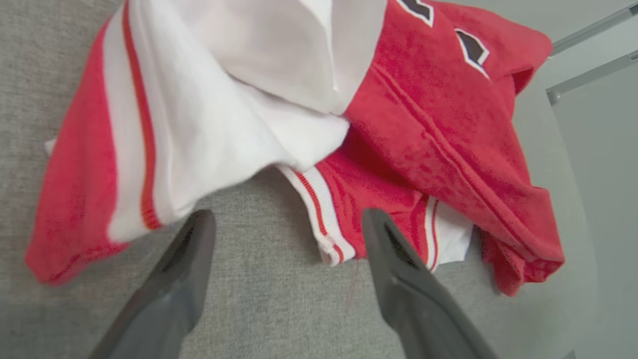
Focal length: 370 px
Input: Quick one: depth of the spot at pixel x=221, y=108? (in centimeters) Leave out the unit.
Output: 9.5
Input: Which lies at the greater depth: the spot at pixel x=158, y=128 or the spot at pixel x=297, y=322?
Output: spot at pixel x=297, y=322
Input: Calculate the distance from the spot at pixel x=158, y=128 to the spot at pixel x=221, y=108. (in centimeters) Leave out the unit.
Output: 1.7
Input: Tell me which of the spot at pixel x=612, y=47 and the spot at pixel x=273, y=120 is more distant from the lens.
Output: spot at pixel x=612, y=47
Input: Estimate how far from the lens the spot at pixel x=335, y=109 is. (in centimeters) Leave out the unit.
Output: 14.1
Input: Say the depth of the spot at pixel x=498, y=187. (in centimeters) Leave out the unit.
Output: 21.3
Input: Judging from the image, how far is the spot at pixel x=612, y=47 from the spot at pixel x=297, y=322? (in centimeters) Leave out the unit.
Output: 130.2
